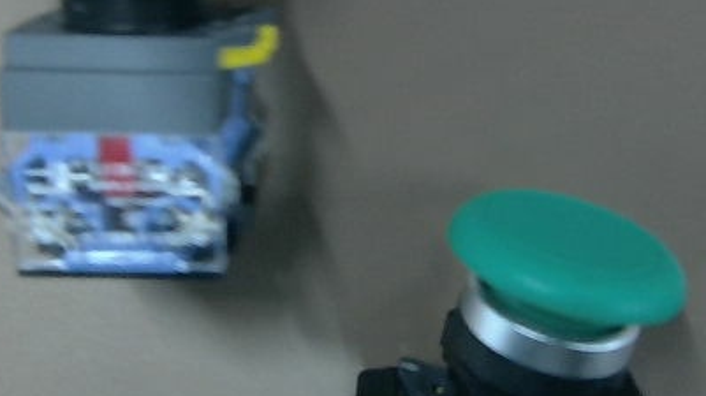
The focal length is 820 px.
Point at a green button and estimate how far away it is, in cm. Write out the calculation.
Position in the image: (562, 264)
Opposite edges: (453, 222), (679, 312)
Size in pixels = sqrt((679 - 453)^2 + (312 - 222)^2) = 243 px
Actual size: about 3.7 cm
Depth = focal length * actual size / size in pixels = 820 * 3.7 / 243 = 12.5 cm
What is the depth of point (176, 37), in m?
0.120
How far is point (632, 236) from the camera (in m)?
0.136
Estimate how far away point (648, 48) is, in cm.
15.4
